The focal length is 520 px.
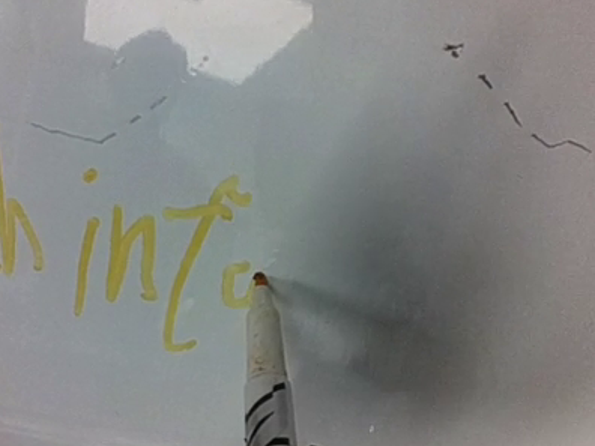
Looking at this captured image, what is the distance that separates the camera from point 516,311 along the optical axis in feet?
0.427

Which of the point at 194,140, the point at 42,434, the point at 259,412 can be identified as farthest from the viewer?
the point at 42,434

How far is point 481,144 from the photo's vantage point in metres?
0.112

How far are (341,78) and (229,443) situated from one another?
124mm

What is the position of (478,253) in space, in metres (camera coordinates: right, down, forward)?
(0.045, 0.007, 0.124)

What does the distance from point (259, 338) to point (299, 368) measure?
3.5 centimetres

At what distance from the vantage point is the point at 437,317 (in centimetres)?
13.3

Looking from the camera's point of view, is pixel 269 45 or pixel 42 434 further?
pixel 42 434

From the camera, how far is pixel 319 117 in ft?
0.371

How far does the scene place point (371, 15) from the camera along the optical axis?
102 millimetres

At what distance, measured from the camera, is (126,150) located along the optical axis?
0.121 metres

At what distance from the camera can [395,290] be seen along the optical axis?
131mm

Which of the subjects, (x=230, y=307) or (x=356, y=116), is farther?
(x=230, y=307)

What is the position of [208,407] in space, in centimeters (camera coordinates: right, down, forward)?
(-2.8, 5.9, 15.7)

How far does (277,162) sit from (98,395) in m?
0.105

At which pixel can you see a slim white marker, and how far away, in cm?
(269, 389), 10.1 cm

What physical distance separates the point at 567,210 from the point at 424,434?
84 millimetres

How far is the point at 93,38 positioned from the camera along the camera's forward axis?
10.9cm
